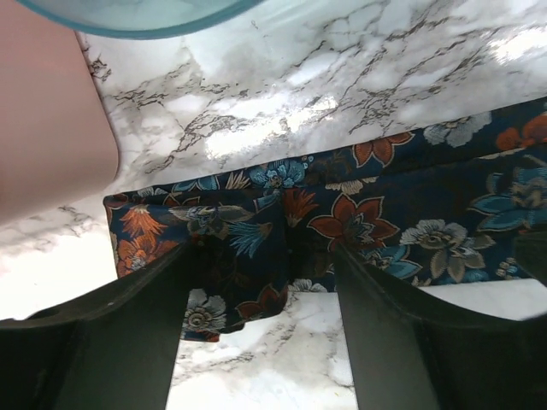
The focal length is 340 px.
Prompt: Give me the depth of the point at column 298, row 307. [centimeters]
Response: 18.5 cm

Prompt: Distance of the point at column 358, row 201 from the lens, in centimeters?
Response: 14.8 cm

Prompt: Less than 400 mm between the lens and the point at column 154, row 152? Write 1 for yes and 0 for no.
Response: 1

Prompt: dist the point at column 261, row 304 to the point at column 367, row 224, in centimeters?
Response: 5.9 cm

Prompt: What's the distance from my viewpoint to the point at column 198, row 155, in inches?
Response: 7.0 in

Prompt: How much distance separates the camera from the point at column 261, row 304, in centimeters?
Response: 15.0 cm

